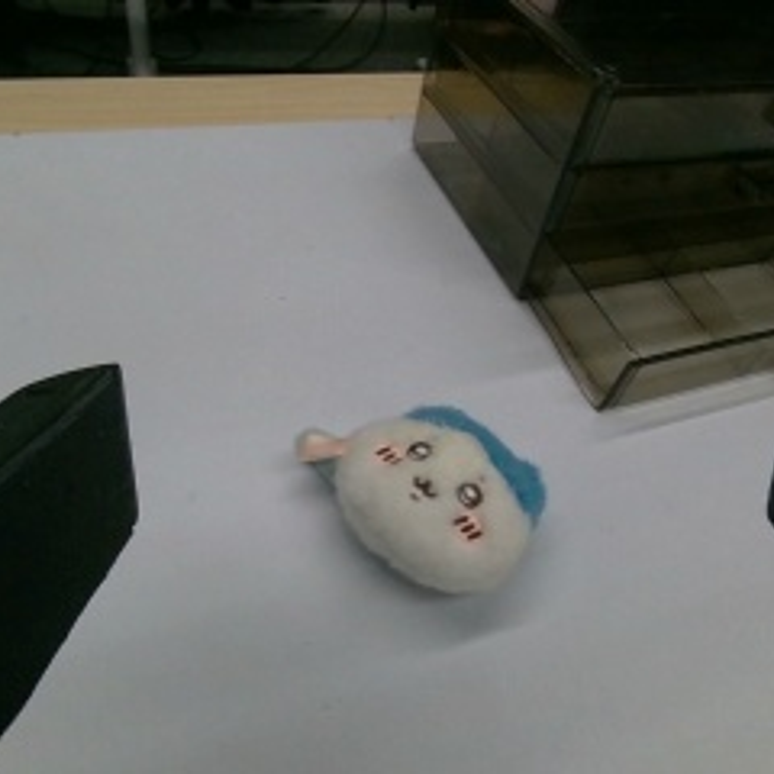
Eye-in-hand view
Operator: How broad is the small plush toy at [436, 491]?
(A) 2.7 cm
(B) 9.7 cm
(C) 6.3 cm
(D) 4.1 cm
Robot: C
Operator: What's the range from the camera to the small plush toy at [436, 491]?
(A) 20.6 cm
(B) 30.2 cm
(C) 14.0 cm
(D) 9.6 cm
Robot: A
Operator: camera to the smoky drawer organizer at [675, 146] distance pls
(A) 6.4 cm
(B) 3.1 cm
(C) 13.4 cm
(D) 28.0 cm
Robot: D
